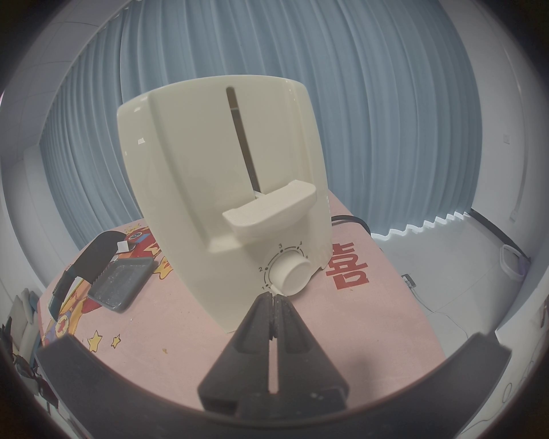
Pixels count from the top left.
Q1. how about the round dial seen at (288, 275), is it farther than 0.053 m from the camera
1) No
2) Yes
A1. 2) Yes

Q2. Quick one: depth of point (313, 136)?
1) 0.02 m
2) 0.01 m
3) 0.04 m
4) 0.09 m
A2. 4) 0.09 m

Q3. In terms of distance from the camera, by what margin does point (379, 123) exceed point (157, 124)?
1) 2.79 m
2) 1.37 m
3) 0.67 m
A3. 3) 0.67 m

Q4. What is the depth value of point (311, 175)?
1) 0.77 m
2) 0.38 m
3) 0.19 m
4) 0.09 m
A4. 4) 0.09 m

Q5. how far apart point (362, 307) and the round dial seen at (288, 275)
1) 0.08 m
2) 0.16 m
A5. 1) 0.08 m

